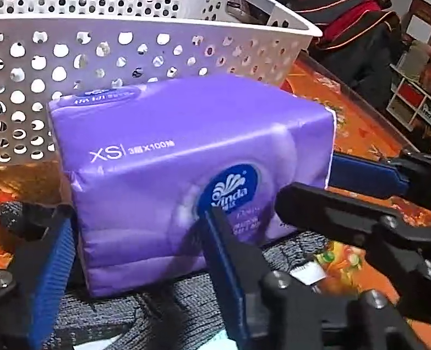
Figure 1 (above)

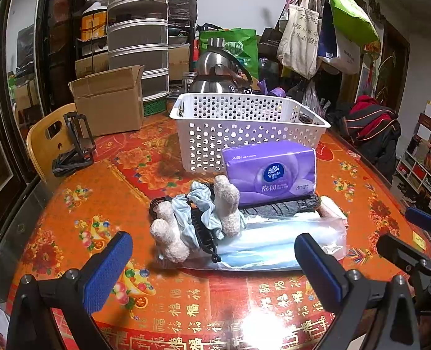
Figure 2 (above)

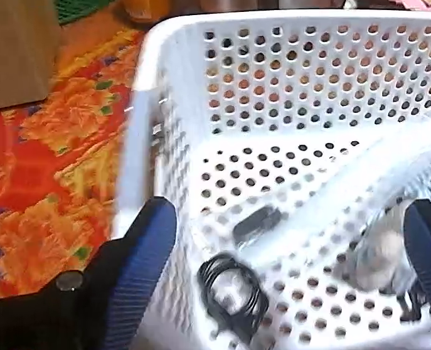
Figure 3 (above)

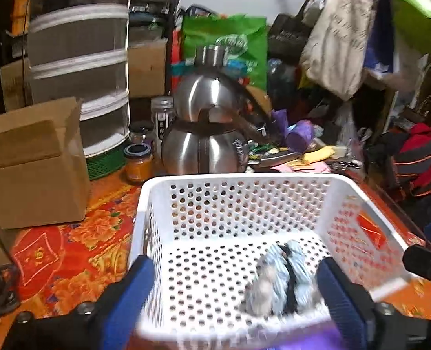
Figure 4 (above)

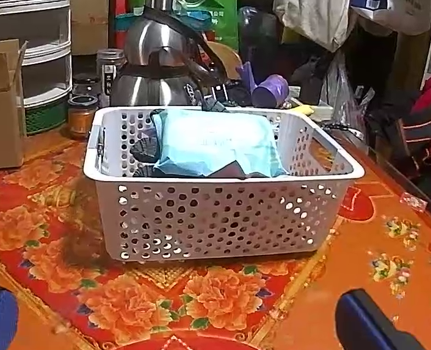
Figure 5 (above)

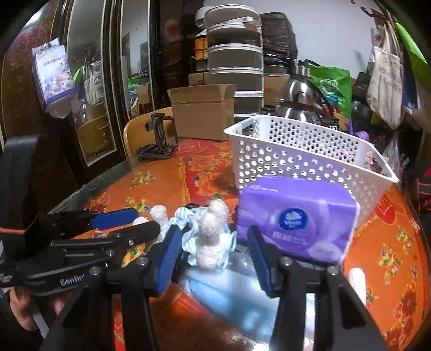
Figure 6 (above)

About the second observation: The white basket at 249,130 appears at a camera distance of 30.9 cm.
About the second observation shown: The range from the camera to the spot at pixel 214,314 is 17.4 cm.
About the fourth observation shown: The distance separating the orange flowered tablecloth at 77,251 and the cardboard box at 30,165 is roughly 16.1 cm.
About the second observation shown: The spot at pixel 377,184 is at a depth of 38.1 cm.
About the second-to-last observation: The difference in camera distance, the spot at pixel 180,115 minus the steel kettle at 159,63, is -15.2 cm.
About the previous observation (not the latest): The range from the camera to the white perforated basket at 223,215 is 38.6 cm.
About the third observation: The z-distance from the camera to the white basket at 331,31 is 24.3 cm.
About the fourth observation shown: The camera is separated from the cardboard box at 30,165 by 30.5 cm.
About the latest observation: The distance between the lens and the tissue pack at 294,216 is 13.6 cm.
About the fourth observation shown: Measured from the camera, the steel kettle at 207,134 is 39.5 cm away.
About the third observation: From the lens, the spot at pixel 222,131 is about 31.5 cm away.
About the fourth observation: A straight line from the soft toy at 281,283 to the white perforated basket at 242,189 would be 13.9 cm long.
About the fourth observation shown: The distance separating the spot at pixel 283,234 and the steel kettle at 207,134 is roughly 21.0 cm.
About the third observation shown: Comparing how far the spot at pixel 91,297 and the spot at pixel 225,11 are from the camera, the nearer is the spot at pixel 91,297.
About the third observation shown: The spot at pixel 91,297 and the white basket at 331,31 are 23.0 cm apart.
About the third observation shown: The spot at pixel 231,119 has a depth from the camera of 30.6 cm.
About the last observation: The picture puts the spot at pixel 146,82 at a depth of 131.1 cm.
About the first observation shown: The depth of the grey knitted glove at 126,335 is 12.3 cm.
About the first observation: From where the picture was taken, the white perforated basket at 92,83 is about 17.8 cm away.
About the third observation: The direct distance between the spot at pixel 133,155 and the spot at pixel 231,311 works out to 12.3 cm.
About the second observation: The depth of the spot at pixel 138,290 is 19.0 cm.
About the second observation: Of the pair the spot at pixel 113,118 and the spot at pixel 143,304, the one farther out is the spot at pixel 113,118.
